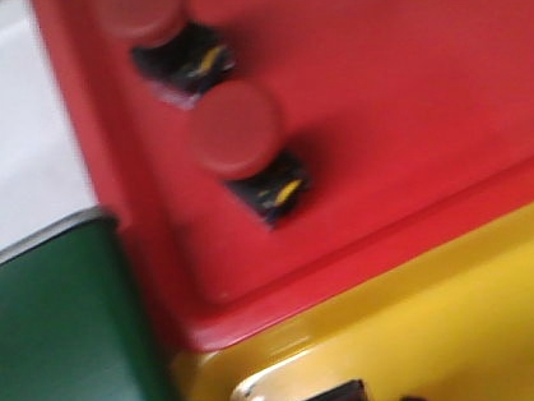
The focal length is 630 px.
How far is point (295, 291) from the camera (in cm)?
26.9
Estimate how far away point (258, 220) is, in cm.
29.8
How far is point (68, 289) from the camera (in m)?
0.241
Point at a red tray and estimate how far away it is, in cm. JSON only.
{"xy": [442, 107], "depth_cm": 30.6}
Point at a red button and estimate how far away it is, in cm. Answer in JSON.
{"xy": [236, 121], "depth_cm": 23.6}
